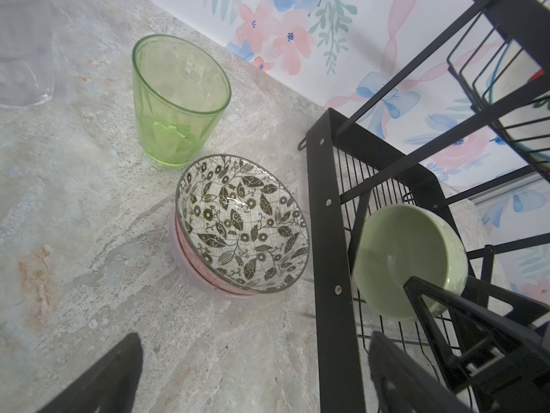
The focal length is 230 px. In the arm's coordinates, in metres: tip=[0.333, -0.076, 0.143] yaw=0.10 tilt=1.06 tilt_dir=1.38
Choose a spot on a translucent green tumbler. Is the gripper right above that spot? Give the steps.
Translucent green tumbler: pixel (193, 72)
Spot straight below the gripper: (182, 351)
Gap right in the image ~ -0.041 m (measured in the arm's xy plane; from this camera angle, the point appears right of the landing spot)
Gap up in the image ~ 0.226 m
Image right, in the arm's axes = (cos(yaw), sin(yaw)) = (cos(0.10), sin(0.10)) = (0.995, 0.100)
Image up, in the arm's axes = (-sin(yaw), cos(yaw)) = (-0.100, 0.995)
Move = gap right * image right + gap up * image up = -0.041 * (0.995, 0.100) + 0.226 * (-0.100, 0.995) = (-0.063, 0.221) m
New position = tip + move = (0.333, -0.076) + (-0.063, 0.221) = (0.270, 0.145) m
Length of the move = sqrt((-0.063)**2 + 0.221**2) = 0.230 m
Lined up (within 0.02 m)? 0.230 >= 0.02, so no
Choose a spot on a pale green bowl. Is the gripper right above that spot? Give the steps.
Pale green bowl: pixel (410, 244)
Spot straight below the gripper: (182, 351)
Gap right in the image ~ 0.213 m
Gap up in the image ~ 0.093 m
Image right, in the arm's axes = (cos(yaw), sin(yaw)) = (cos(0.10), sin(0.10)) = (0.995, 0.100)
Image up, in the arm's axes = (-sin(yaw), cos(yaw)) = (-0.100, 0.995)
Move = gap right * image right + gap up * image up = 0.213 * (0.995, 0.100) + 0.093 * (-0.100, 0.995) = (0.203, 0.114) m
New position = tip + move = (0.333, -0.076) + (0.203, 0.114) = (0.536, 0.038) m
Length of the move = sqrt(0.203**2 + 0.114**2) = 0.233 m
Lined up (within 0.02 m)? 0.233 >= 0.02, so no
